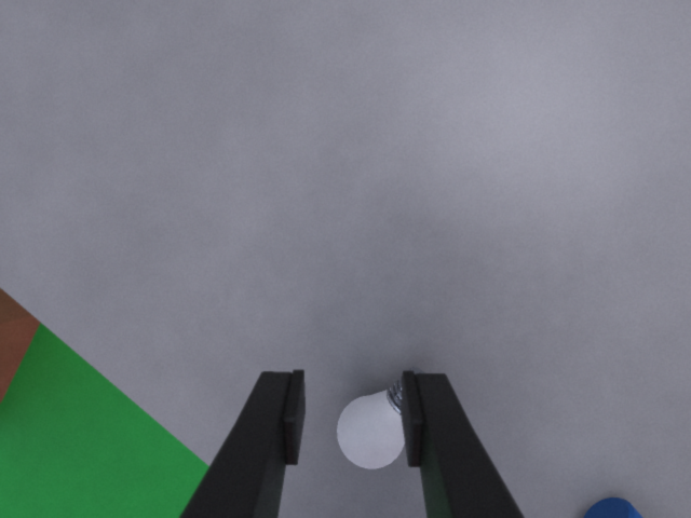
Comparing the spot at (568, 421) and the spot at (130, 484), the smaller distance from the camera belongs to the spot at (568, 421).
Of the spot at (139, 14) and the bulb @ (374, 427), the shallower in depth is the bulb @ (374, 427).
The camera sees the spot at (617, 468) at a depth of 14.4 cm.
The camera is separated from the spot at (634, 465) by 14.3 cm.
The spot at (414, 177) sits 14.9 cm from the camera.
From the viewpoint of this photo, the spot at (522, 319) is 14.6 cm away.
